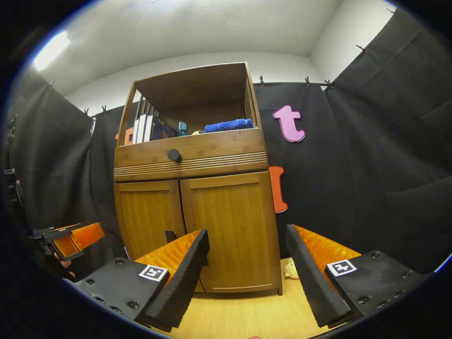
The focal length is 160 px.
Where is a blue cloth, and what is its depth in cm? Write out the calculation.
Location: (240, 123)
Opposite edges: (204, 127), (252, 122)
Size in pixels = √((252 - 204)² + (127 - 122)²) = 48 px
Actual size ≈ 18.2 cm
Distance = focal length · actual size / size in pixels = 160 · 18.2 / 48 = 60.7 cm
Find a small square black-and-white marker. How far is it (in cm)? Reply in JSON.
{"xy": [342, 266], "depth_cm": 6.0}
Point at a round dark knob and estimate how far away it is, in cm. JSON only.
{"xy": [174, 154], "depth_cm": 50.0}
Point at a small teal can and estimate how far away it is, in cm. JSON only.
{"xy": [183, 128], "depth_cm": 90.5}
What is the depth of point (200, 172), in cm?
50.8
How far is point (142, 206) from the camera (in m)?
0.481
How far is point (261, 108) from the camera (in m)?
1.047
